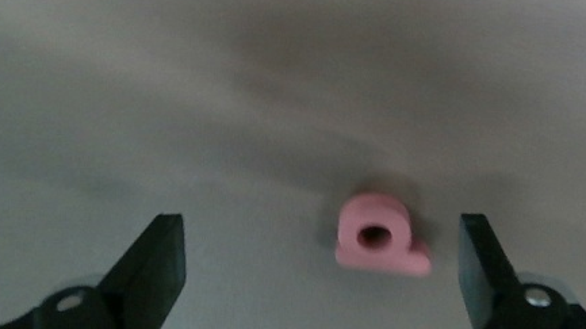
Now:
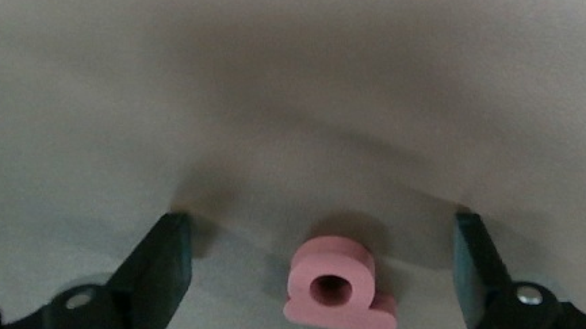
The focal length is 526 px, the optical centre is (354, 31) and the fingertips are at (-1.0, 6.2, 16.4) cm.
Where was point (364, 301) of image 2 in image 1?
[403, 246]
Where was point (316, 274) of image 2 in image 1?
[360, 225]
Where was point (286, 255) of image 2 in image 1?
[334, 208]
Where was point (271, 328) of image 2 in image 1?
[327, 271]
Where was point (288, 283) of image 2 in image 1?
[338, 232]
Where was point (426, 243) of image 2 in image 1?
[453, 197]
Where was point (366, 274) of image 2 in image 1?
[403, 224]
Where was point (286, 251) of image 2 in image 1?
[334, 205]
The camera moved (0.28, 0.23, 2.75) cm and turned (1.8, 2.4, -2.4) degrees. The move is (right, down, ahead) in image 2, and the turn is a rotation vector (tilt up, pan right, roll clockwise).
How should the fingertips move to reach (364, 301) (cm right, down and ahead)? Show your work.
Same point in image 1: (403, 246)
Lens distortion: small
With the camera's turn undone = (403, 246) rotated by (-1.8, -2.4, 2.4) degrees = (372, 266)
Shift in y = 266 - 301 = -35 px
Pixels from centre = 266 - 31 = 235 px
Depth = (focal length · move down - pixels from centre · move ahead) / shift = (526 · 0.23 - 235 · 2.75) / (-35) = (120.98 - 646.25) / (-35) = -525.27 / (-35) = 15.0 cm
Right of the camera = (x - centre x) · depth / focal length = (364 - 354) · 15.0 / 526 = 0.3 cm
Down from the camera = (y - centre y) · depth / focal length = (301 - 31) · 15.0 / 526 = 7.7 cm
Offset = (right, down, depth) - fingertips = (0.3, 7.7, 15.0) - (-1.0, 6.2, 16.4) = (1.3, 1.5, -1.4) cm
Between the fingers? maybe
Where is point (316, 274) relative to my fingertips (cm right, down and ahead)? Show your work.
Same point in image 1: (360, 225)
Lens distortion: small
With the camera's turn undone = (360, 225) rotated by (-1.8, -2.4, 2.4) degrees = (329, 244)
Shift in y = 244 - 274 = -30 px
Pixels from centre = 244 - 31 = 213 px
Depth = (focal length · move down - pixels from centre · move ahead) / shift = (526 · 0.23 - 213 · 2.75) / (-30) = (120.98 - 585.75) / (-30) = -464.77 / (-30) = 15.5 cm
Right of the camera = (x - centre x) · depth / focal length = (316 - 354) · 15.5 / 526 = -1.1 cm
Down from the camera = (y - centre y) · depth / focal length = (274 - 31) · 15.5 / 526 = 7.2 cm
Offset = (right, down, depth) - fingertips = (-1.1, 7.2, 15.5) - (-1.0, 6.2, 16.4) = (-0.1, 1.0, -0.9) cm
Between the fingers? yes
